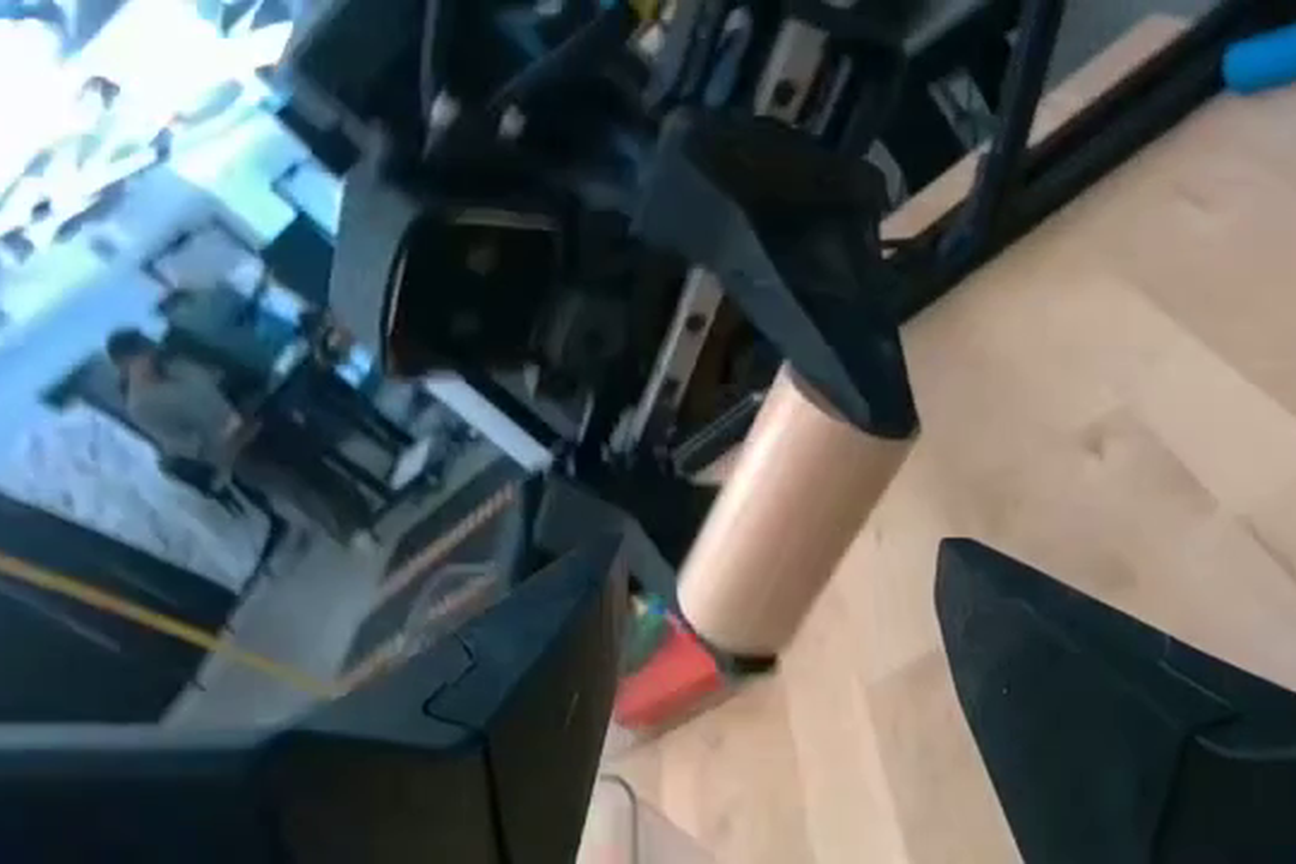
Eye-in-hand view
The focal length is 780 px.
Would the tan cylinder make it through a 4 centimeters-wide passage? yes
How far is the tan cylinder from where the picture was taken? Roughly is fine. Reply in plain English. Depth: 15 centimeters.
